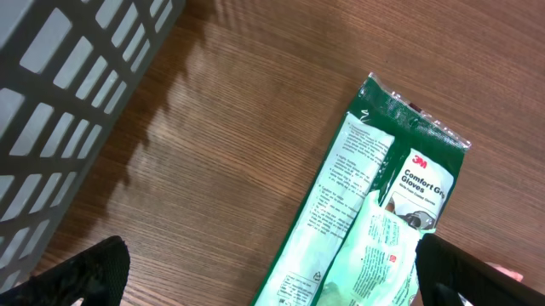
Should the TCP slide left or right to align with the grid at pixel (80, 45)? I'm going with left.
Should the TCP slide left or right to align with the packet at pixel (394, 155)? I'm going with right.
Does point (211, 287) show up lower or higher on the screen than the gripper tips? In the image, point (211, 287) appears lower than the gripper tips.
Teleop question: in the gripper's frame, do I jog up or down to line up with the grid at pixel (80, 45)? For pointing at the grid at pixel (80, 45), the required vertical shift in the tool frame is up.
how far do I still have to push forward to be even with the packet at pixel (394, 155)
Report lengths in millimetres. Something like 170 mm.
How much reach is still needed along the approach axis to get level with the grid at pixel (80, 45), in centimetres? It's 7.3 cm.
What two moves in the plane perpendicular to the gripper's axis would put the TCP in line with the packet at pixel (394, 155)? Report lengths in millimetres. Move 118 mm to the right and 48 mm down.
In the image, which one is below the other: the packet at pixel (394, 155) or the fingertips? The fingertips appear below the packet at pixel (394, 155) in the image.
